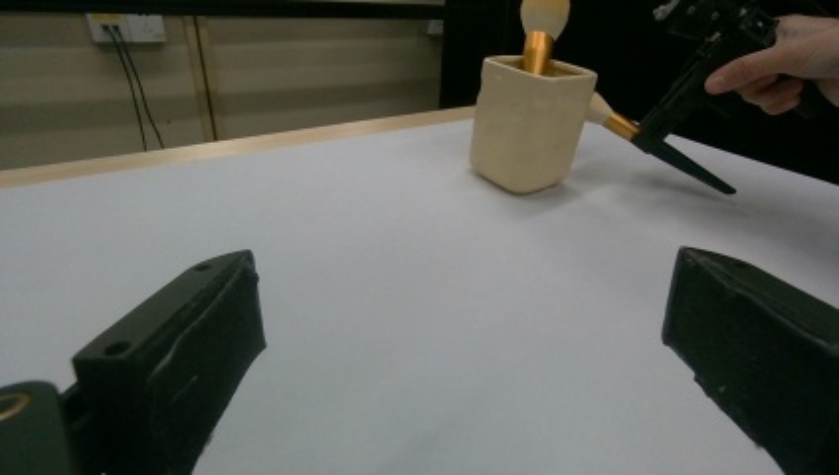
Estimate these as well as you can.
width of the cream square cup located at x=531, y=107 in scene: 10 centimeters
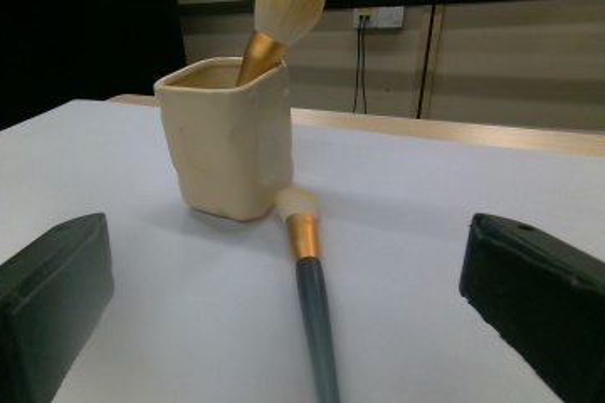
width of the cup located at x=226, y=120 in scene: 9 centimeters
